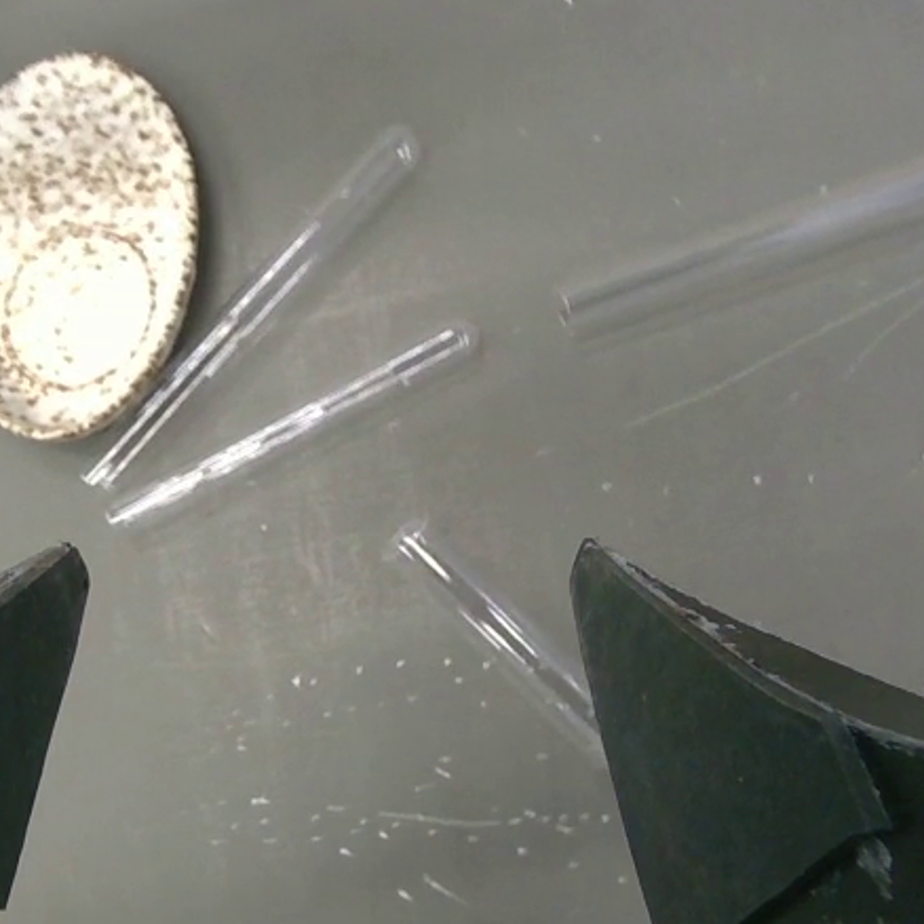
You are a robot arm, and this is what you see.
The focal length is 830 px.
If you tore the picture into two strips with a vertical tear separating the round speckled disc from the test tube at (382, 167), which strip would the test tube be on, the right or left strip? right
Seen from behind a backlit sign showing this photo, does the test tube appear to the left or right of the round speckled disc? left
